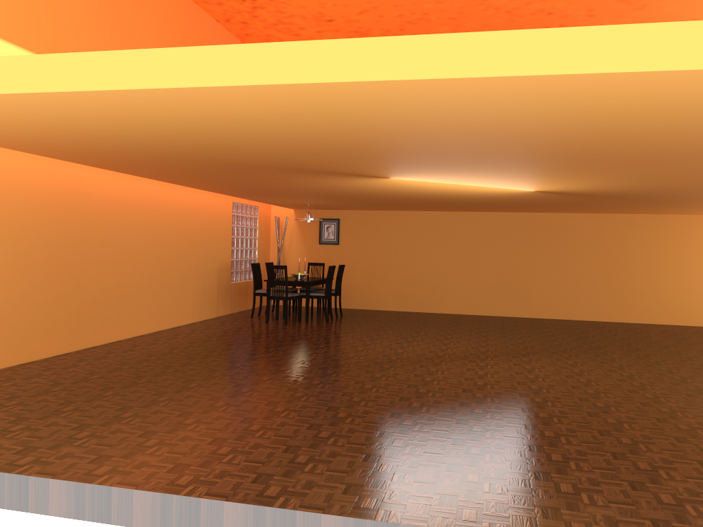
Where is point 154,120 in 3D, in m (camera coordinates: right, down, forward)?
(-1.04, -0.76, 3.23)

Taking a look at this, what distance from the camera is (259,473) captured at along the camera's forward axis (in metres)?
2.85

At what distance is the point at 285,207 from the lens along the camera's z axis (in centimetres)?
1033

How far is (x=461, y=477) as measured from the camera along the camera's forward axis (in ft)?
9.38

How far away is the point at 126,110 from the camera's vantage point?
3016 millimetres

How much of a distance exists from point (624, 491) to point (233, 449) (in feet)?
6.20

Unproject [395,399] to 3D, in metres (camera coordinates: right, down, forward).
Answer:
(0.31, 0.96, 4.30)

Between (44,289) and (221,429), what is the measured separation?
9.33 feet

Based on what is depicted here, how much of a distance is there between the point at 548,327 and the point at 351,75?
23.4 feet

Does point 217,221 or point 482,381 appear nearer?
point 482,381

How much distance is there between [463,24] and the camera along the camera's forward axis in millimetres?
8414

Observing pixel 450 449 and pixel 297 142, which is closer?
pixel 450 449

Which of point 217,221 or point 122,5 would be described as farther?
point 217,221

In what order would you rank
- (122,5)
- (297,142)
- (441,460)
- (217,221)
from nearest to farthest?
(441,460) → (297,142) → (122,5) → (217,221)

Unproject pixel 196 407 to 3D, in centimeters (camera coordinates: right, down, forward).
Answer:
(-101, 94, 396)

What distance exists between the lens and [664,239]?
9.46m

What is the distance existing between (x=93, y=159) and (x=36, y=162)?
2.57ft

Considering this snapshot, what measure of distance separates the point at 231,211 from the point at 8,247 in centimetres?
442

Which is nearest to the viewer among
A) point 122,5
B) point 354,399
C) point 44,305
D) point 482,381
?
point 354,399

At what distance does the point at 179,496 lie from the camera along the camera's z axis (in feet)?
8.44

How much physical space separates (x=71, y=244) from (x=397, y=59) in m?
4.47

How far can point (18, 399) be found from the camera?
4.05 m

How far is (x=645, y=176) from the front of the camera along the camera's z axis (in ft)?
16.2
